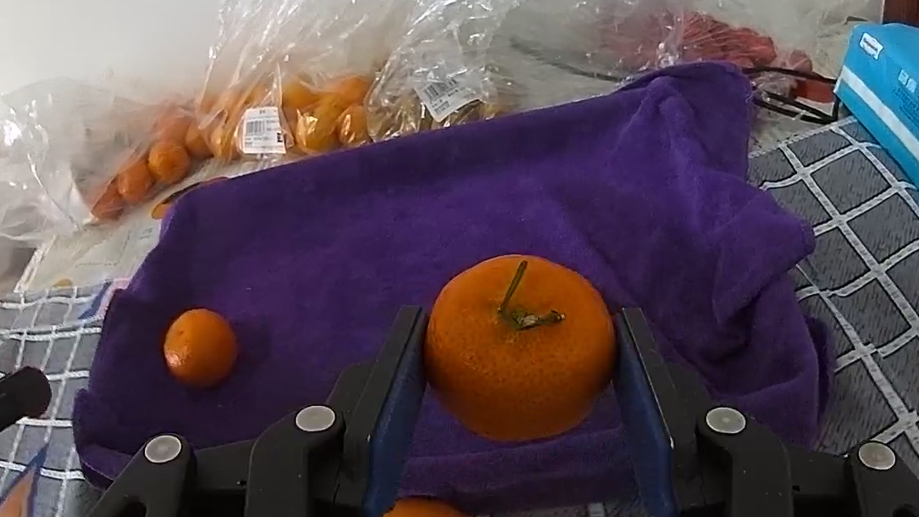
The orange measures 4.0 centimetres across.
Measured from the camera, the closer of the purple towel and the orange is the orange.
The direct distance between the purple towel near (425,204) and the orange near (518,358) works out to 21.9 centimetres.
